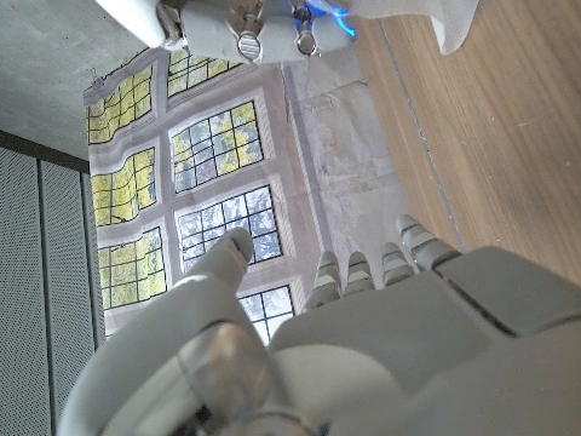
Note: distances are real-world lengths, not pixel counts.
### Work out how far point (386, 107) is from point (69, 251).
1575 millimetres.

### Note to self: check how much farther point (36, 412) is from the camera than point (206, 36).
971 millimetres.

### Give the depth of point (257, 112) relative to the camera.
725 millimetres.

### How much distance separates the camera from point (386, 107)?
506 millimetres.

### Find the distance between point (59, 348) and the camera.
1249 millimetres.

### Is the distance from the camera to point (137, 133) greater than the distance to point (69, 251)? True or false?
False.

